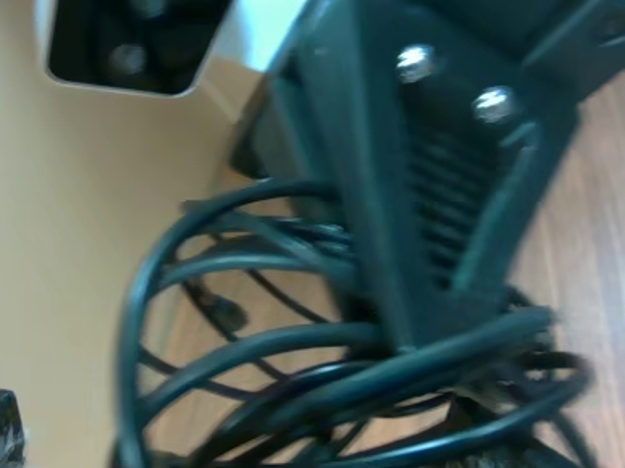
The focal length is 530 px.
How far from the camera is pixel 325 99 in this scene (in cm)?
10.9

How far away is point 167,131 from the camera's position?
2.839ft

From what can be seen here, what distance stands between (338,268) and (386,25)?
5.0cm

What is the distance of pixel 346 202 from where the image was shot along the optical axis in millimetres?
102

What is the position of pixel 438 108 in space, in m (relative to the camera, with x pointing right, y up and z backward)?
(0.026, 0.026, -0.113)

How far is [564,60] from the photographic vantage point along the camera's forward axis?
0.124m

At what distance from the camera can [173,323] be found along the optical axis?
29.79 inches

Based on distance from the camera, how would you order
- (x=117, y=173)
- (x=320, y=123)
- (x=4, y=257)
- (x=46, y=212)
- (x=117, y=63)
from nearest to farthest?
(x=320, y=123)
(x=117, y=63)
(x=4, y=257)
(x=46, y=212)
(x=117, y=173)

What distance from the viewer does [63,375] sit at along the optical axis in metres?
0.611

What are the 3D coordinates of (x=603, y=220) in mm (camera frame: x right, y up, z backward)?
(254, 12, -501)

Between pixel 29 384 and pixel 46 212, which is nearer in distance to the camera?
pixel 29 384

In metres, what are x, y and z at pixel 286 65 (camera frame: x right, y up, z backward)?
(-0.007, 0.043, -0.135)

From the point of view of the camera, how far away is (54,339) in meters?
0.612

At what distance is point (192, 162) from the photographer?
902 mm

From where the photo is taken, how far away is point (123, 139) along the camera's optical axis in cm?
78.2

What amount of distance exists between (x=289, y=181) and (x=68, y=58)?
0.223 ft

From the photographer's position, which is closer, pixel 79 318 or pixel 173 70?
pixel 173 70

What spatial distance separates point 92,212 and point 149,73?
622 mm

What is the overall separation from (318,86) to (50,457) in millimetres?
629

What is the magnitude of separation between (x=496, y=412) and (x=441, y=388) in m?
0.010

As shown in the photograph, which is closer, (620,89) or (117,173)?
(620,89)

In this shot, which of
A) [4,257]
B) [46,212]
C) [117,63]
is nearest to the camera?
[117,63]

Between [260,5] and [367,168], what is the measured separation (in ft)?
0.261
